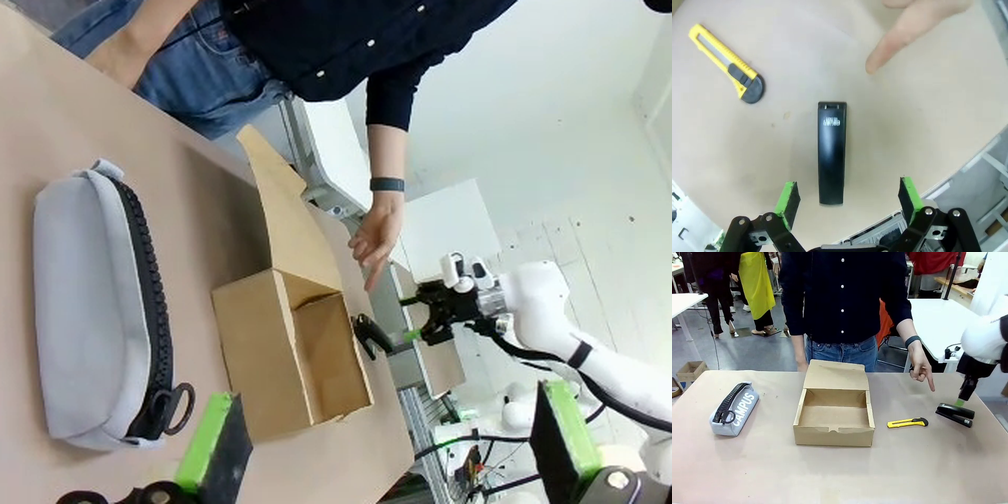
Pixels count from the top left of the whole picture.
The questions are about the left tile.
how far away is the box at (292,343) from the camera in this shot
That's 57.3 cm.
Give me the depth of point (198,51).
Looks like 72.0 cm.
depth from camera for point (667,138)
That's 290.3 cm.
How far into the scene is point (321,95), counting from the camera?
84.5 cm.
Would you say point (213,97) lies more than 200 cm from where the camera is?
no
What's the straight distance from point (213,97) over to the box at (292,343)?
Best guess: 42.1 cm.
